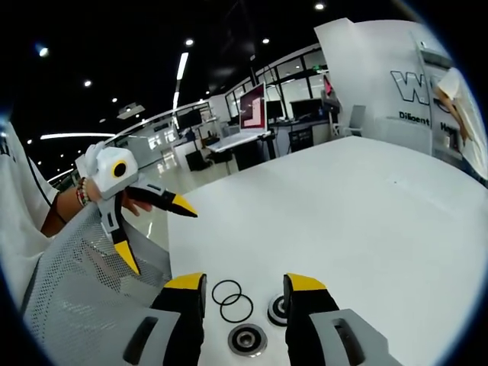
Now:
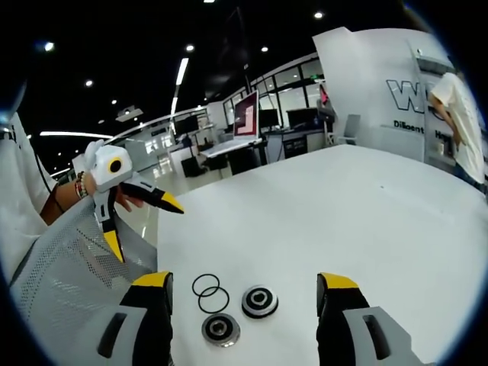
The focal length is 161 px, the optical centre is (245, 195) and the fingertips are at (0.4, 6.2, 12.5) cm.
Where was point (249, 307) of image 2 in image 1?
[276, 316]
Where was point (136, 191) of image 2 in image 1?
[143, 195]
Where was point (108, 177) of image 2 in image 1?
[112, 182]
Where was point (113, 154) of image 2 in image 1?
[117, 157]
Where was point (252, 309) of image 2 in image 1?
[278, 317]
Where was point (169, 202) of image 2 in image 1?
[181, 205]
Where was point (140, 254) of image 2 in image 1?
[152, 260]
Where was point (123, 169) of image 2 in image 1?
[129, 172]
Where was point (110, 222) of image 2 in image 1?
[120, 231]
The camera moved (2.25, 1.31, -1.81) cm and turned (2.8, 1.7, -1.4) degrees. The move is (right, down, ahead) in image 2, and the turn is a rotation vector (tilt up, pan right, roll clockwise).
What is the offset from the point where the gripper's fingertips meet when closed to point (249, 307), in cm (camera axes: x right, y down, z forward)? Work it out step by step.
Same point in image 1: (276, 316)
Lens distortion: too large to triangulate
Depth ≈ 15.2 cm
Right of the camera ≈ 0.5 cm
Down from the camera ≈ 12.8 cm
From the fingertips = (right, down, depth) − fingertips = (0.5, 12.8, 15.2) − (0.4, 6.2, 12.5) = (0.1, 6.6, 2.7) cm
Between the fingers? no
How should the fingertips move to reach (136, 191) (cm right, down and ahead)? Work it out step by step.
Same point in image 1: (143, 195)
Lens distortion: too large to triangulate
Depth ≈ 24.5 cm
Right of the camera ≈ -19.9 cm
Down from the camera ≈ -0.7 cm
From the fingertips = (right, down, depth) − fingertips = (-19.9, -0.7, 24.5) − (0.4, 6.2, 12.5) = (-20.3, -6.9, 12.0) cm
Between the fingers? no
